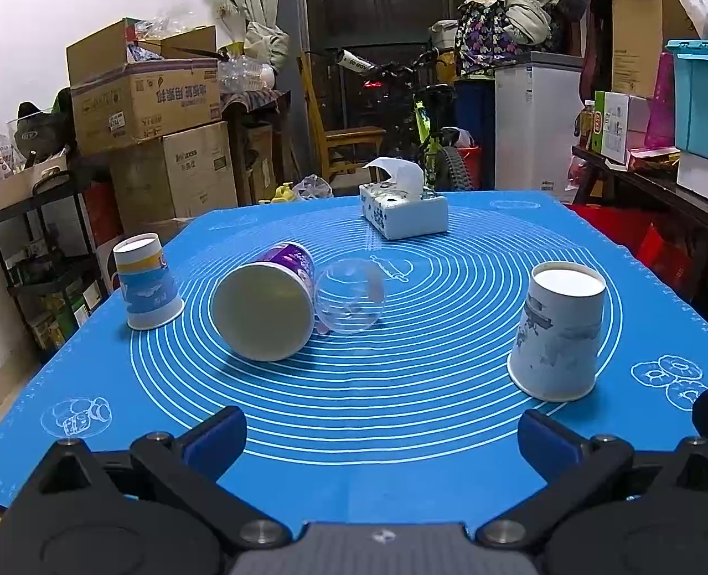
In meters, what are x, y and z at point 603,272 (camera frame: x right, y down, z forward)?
(0.286, -0.021, 0.415)

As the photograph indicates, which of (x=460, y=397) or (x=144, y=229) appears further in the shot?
(x=144, y=229)

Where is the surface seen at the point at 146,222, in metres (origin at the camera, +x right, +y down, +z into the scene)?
(-0.646, -0.207, 1.164)

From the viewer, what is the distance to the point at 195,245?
61.8 cm

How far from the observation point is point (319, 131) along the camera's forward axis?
6.941 ft

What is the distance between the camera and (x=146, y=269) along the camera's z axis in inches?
14.80

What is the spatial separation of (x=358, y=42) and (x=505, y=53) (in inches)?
55.65

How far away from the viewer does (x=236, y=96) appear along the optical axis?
134.6cm

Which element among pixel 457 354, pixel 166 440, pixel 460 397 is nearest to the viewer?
pixel 166 440

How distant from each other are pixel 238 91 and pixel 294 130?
2.850 ft

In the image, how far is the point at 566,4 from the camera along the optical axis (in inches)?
60.33

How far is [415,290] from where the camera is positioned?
413 mm

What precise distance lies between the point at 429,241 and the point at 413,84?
129.9 centimetres

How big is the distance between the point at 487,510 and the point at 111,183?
1363mm

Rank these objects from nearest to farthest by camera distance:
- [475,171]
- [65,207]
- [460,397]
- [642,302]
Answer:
[460,397], [642,302], [65,207], [475,171]

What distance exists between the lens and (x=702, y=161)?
638mm

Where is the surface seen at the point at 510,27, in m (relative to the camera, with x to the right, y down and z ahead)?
(0.745, -1.317, 1.662)

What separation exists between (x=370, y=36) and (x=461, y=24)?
1.091m

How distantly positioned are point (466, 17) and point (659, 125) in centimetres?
157.2

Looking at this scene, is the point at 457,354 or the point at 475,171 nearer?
the point at 457,354

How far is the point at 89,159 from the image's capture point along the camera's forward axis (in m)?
1.024

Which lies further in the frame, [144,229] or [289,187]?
[289,187]

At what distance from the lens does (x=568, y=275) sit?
0.801ft
